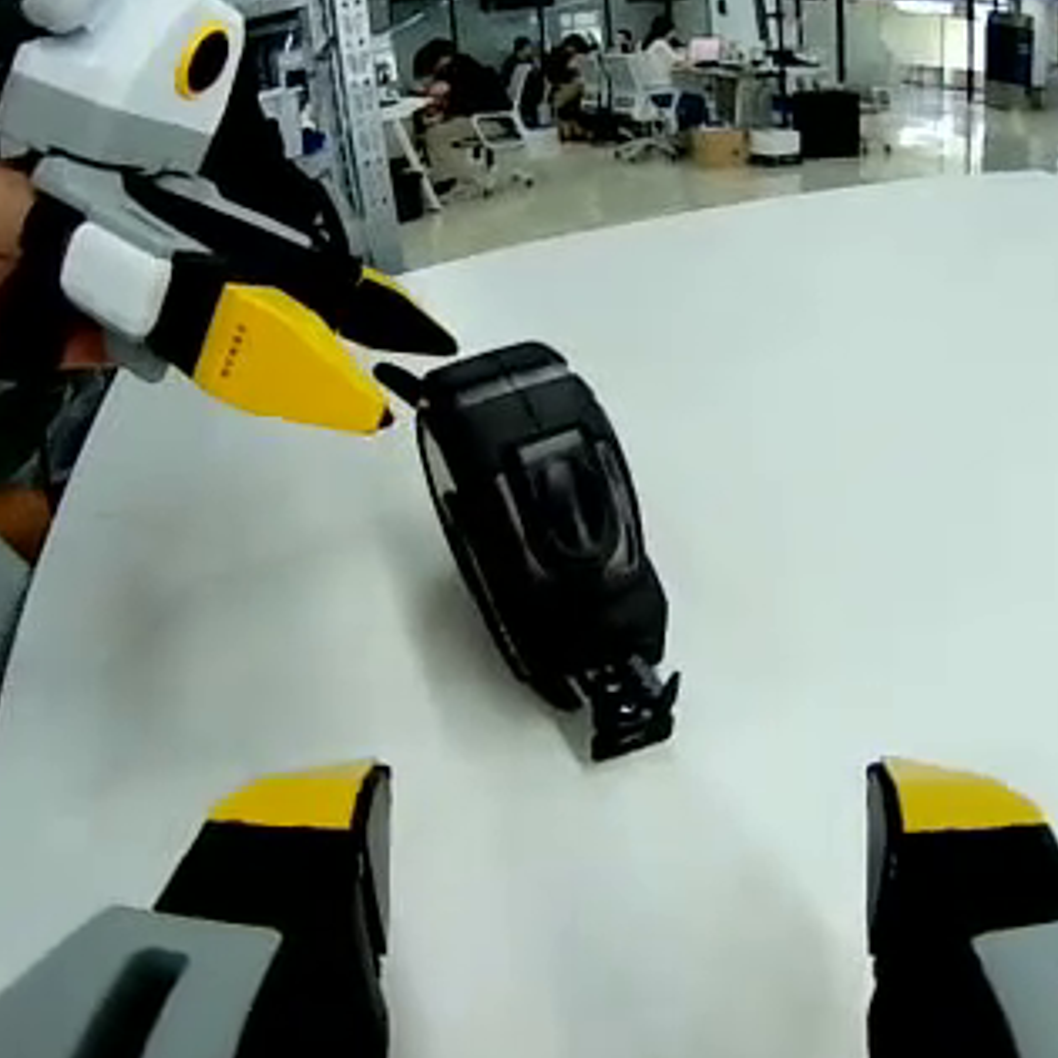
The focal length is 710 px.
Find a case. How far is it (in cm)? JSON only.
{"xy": [549, 505], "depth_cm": 17.1}
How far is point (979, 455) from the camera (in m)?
0.280
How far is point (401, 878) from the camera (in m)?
0.146
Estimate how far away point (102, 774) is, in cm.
16.6
